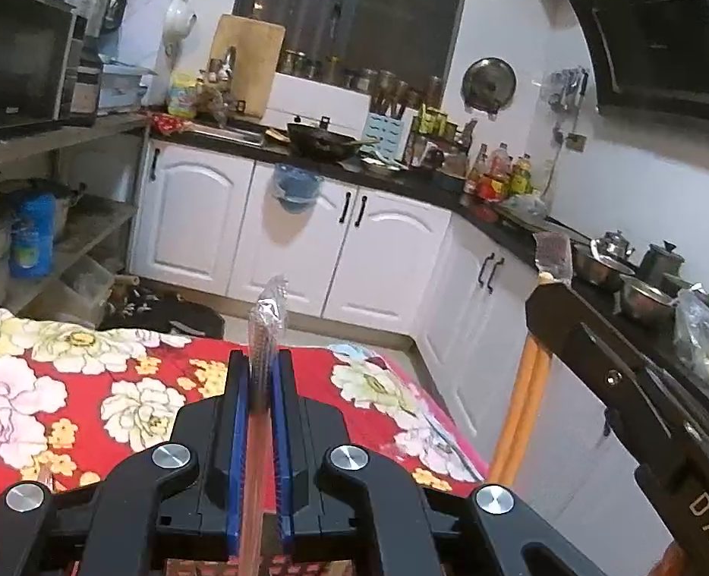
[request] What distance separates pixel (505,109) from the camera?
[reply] ~7.4 ft
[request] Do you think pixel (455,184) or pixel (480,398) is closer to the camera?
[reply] pixel (480,398)
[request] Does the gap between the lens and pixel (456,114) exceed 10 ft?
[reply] no
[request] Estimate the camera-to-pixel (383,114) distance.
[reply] ~7.2 ft
